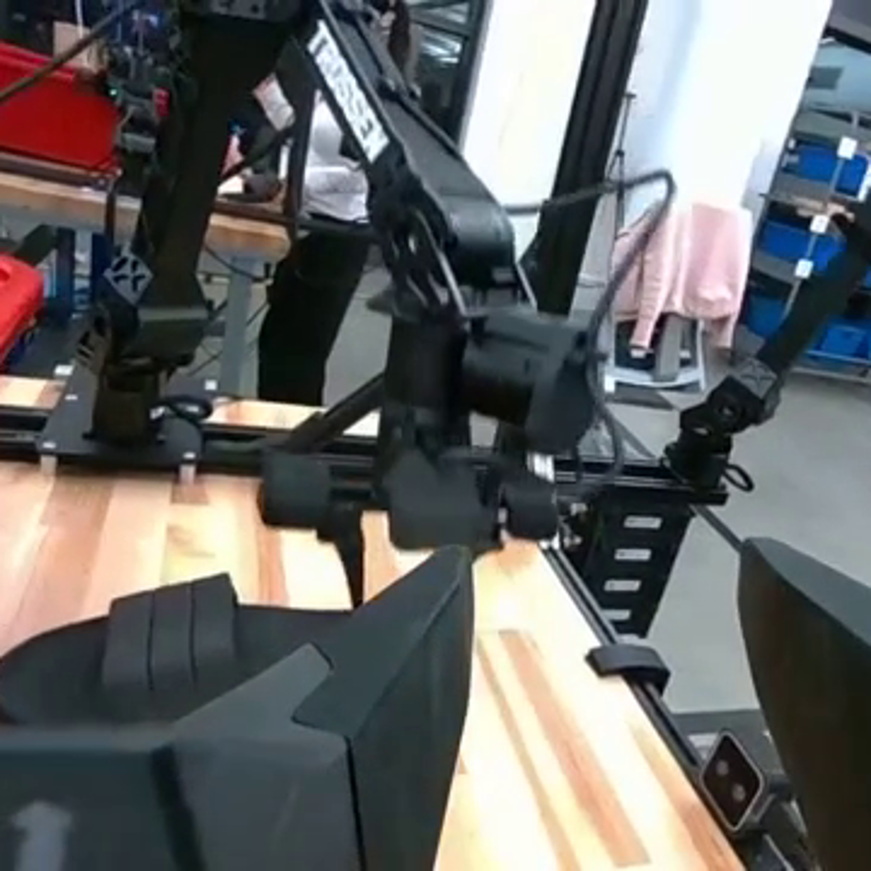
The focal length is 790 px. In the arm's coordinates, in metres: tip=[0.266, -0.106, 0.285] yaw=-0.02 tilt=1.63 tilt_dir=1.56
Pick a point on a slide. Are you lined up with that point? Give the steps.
Slide: pixel (127, 666)
Going straight down, the gripper lands: below the picture
Error right in the picture ≈ -0.181 m
Error up in the picture ≈ 0.266 m
Picture right, in the arm's axes = (cos(yaw), sin(yaw)) = (cos(-0.02), sin(-0.02)) = (1.000, -0.020)
Picture up, in the arm's axes = (-sin(yaw), cos(yaw)) = (0.020, 1.000)
Move = error right · picture right + error up · picture up = -0.181 · (1.000, -0.020) + 0.266 · (0.020, 1.000) = (-0.176, 0.270) m
Goal = tip + move = (0.266, -0.106) + (-0.176, 0.270) = (0.090, 0.164) m
Length of the move = √((-0.176)² + 0.270²) = 0.322 m
Lined up (within 0.02 m)? 0.322 ≥ 0.02, so no
